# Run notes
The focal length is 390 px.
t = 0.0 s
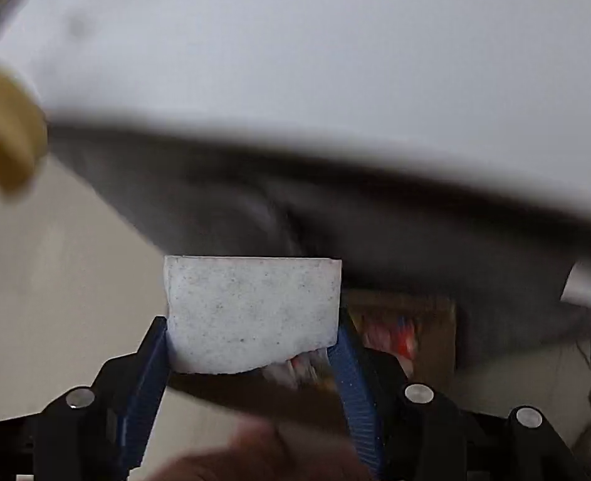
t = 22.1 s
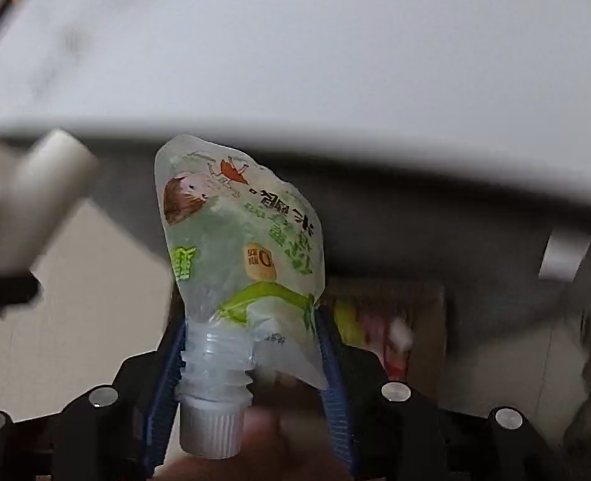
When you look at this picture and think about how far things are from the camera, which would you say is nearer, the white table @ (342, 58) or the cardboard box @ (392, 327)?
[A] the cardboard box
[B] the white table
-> B
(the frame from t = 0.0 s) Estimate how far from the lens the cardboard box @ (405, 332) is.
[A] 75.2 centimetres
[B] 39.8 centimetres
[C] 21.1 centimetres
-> A
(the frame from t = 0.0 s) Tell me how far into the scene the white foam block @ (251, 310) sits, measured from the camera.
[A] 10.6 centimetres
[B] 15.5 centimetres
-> A
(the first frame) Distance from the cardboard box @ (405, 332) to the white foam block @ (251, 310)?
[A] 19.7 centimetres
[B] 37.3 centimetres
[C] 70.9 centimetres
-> C
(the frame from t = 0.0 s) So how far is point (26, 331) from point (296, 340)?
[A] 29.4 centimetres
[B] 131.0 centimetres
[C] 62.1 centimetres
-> B
